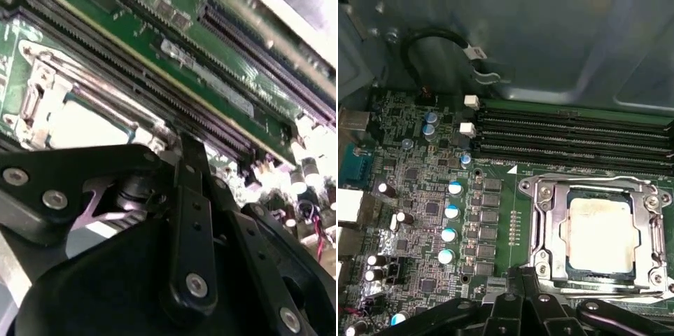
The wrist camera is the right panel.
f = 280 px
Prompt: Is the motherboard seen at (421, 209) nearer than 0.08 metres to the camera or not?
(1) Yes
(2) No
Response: 2

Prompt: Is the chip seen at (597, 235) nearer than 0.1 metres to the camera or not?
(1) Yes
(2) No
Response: 2

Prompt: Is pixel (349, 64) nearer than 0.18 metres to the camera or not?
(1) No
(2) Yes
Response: 2

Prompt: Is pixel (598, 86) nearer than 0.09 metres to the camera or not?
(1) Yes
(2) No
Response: 2

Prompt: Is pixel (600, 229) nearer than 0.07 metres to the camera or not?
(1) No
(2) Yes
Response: 1

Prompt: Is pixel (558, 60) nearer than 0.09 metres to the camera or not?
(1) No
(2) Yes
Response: 1

